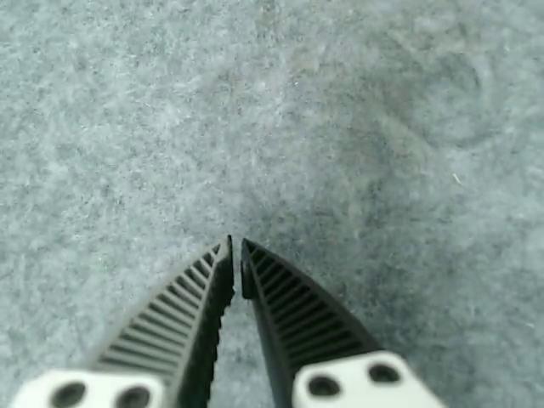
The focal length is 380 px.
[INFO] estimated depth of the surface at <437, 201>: 15.0cm.
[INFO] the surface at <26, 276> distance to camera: 16.8cm.
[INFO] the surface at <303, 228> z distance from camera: 15.6cm.
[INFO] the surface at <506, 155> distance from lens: 15.0cm.
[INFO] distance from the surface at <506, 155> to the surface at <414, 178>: 3.5cm.
